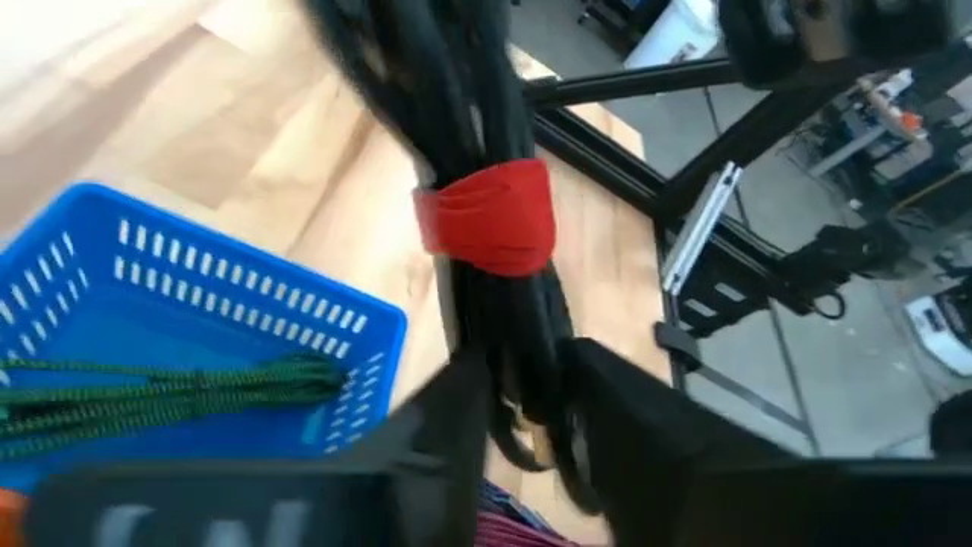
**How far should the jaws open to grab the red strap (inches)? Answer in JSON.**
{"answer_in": 1.0}

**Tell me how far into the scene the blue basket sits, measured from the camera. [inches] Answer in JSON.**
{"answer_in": 9.5}

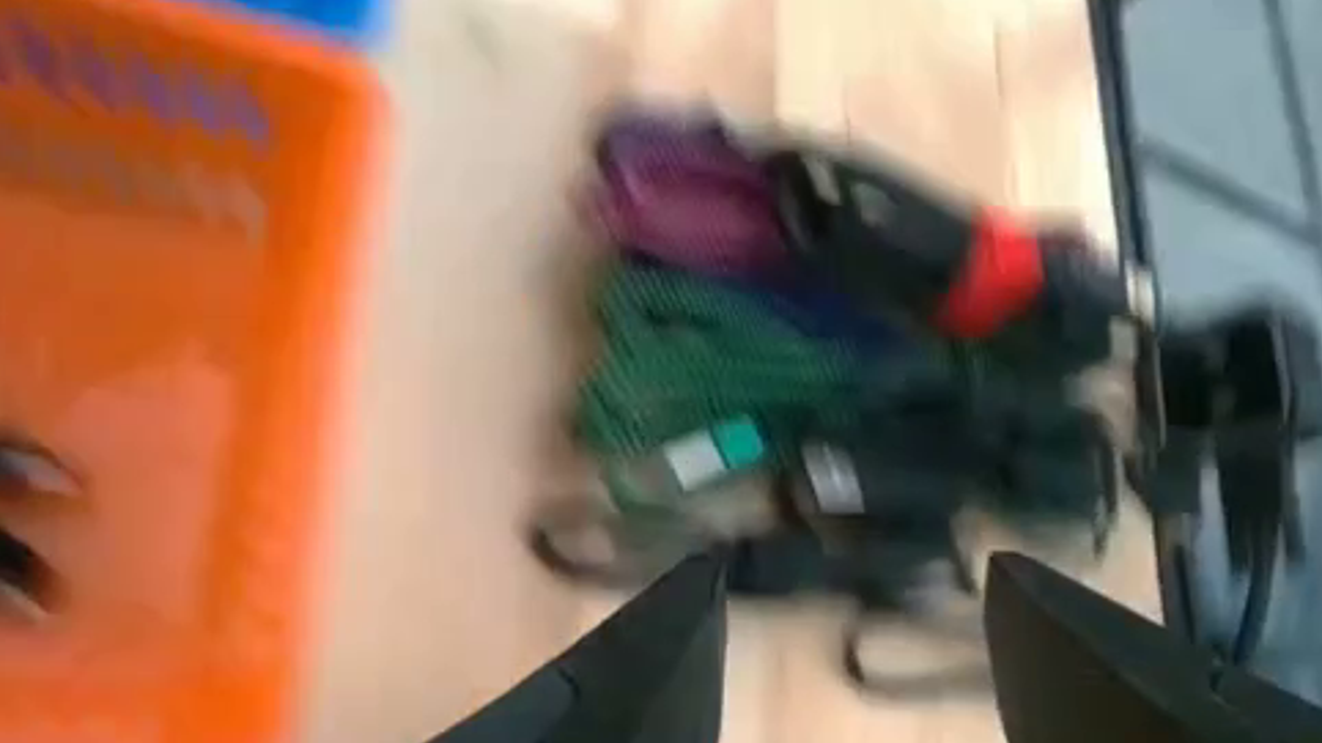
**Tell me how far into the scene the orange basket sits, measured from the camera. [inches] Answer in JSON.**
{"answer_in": 6.0}

